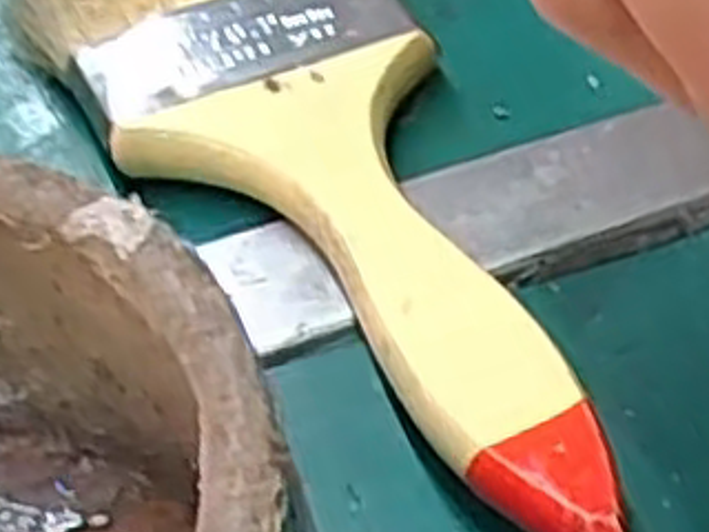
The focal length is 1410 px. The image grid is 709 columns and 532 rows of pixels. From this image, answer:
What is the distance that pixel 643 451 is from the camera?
0.747ft

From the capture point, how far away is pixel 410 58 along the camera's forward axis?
0.29 m

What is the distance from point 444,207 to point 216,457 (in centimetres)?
11.9

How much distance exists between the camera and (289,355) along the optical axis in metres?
0.25

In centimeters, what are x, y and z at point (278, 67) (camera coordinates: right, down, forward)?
(-1.5, -3.9, 28.6)

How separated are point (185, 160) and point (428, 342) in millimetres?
75

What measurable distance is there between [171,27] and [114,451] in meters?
0.10

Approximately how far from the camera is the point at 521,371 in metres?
0.22

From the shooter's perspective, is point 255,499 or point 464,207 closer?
point 255,499

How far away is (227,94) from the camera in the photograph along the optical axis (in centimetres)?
27.8

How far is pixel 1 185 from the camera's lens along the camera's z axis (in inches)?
7.59

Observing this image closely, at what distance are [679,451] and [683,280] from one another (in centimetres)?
4.0

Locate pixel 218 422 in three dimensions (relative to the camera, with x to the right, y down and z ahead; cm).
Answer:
(-1.5, 1.8, 16.1)

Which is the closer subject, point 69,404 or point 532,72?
point 69,404

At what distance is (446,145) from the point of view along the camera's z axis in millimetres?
283

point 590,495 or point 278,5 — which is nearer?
point 590,495

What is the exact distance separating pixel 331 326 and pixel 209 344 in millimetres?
85

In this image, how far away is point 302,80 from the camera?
28.3 cm

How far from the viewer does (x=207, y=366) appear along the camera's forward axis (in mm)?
167

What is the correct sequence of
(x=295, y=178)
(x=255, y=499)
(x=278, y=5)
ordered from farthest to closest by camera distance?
1. (x=278, y=5)
2. (x=295, y=178)
3. (x=255, y=499)

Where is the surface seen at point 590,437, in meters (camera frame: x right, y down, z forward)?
(0.035, 0.026, 0.209)

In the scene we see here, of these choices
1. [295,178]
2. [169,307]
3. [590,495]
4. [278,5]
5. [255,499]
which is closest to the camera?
[255,499]

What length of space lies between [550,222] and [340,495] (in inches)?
2.69
